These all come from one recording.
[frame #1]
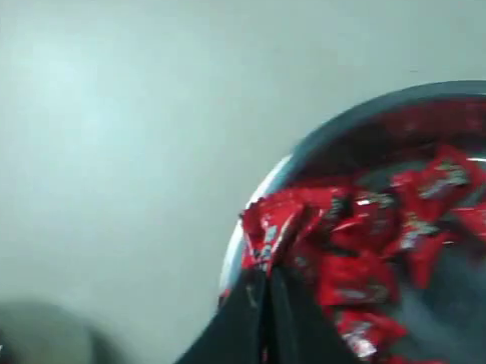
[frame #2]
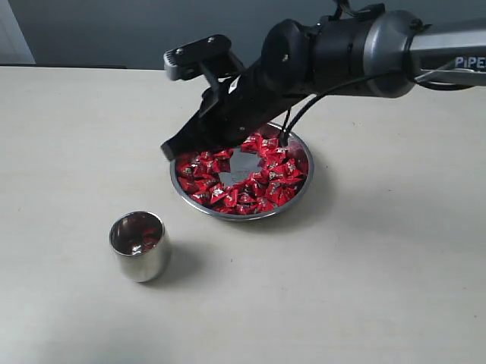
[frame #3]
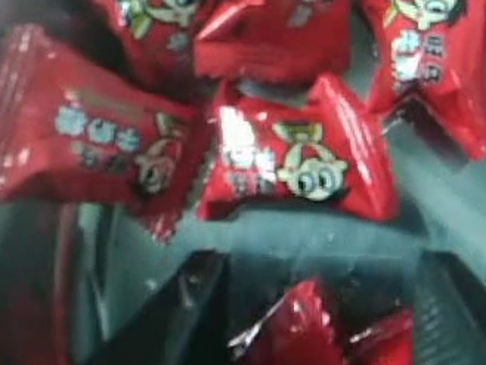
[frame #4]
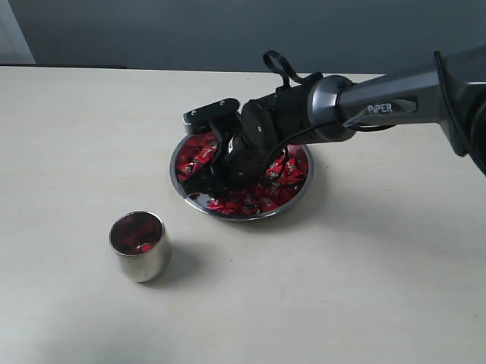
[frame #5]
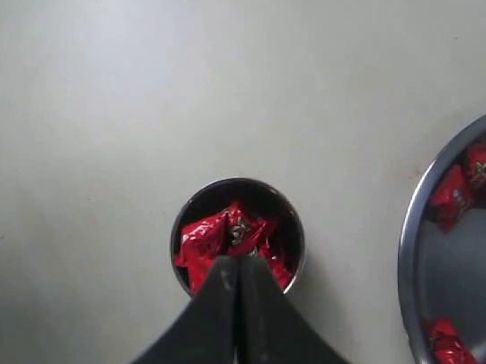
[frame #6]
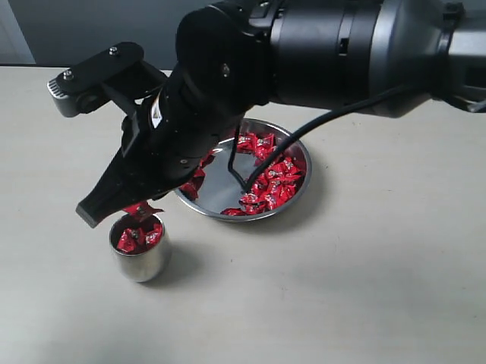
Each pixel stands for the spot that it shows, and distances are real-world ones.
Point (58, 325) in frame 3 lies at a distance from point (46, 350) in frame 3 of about 0.5 cm.
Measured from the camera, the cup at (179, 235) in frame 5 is 22.1 cm away.
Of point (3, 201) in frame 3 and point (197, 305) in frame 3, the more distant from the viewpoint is point (3, 201) in frame 3.
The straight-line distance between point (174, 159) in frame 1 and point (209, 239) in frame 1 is 4.9 cm.
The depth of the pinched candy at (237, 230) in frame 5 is 23.0 cm.
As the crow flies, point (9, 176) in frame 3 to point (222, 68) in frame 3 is 3.8 cm.
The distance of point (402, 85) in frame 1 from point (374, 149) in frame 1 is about 4.9 cm.
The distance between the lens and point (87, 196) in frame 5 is 30.2 cm.
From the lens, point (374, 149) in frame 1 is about 24.0 cm away.
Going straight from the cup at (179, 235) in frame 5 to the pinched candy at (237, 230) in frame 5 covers 3.1 cm.
